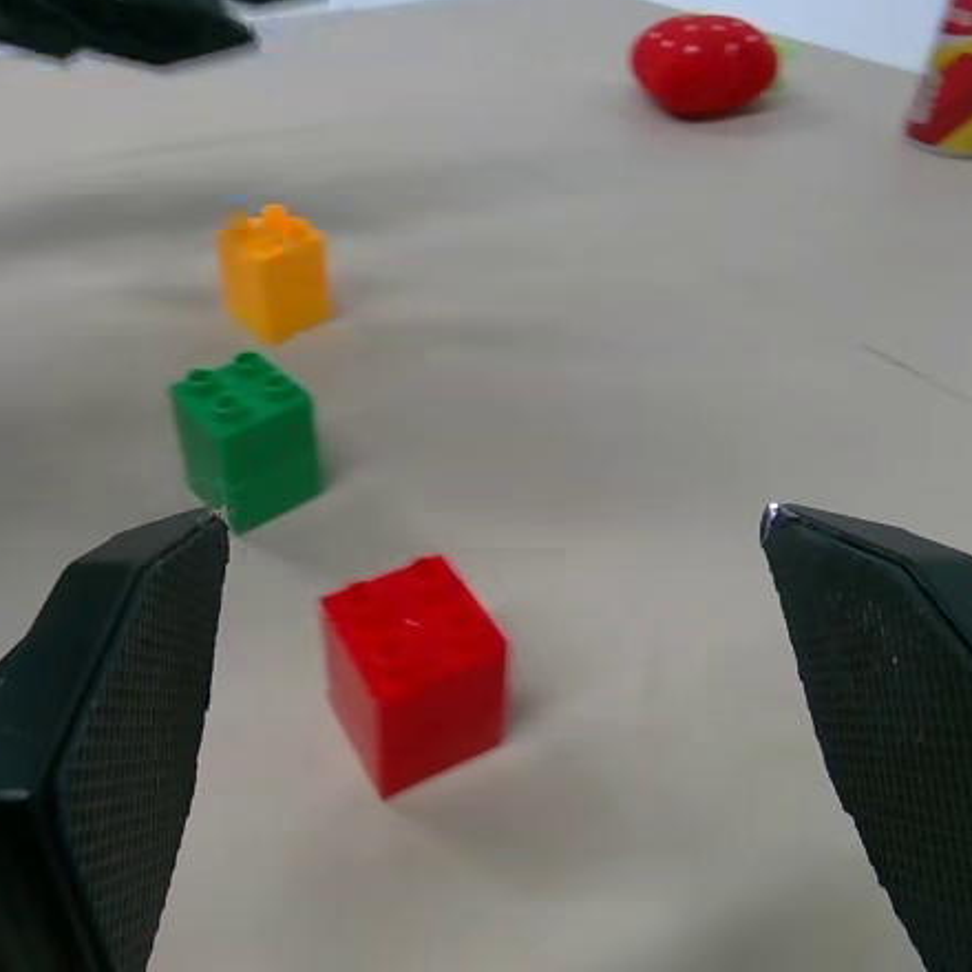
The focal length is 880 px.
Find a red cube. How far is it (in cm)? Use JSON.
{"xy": [418, 670], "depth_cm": 17.5}
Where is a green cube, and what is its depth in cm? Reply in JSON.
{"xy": [250, 436], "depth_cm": 24.1}
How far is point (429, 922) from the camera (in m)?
0.168
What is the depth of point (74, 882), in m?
0.060
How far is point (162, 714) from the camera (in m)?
0.078
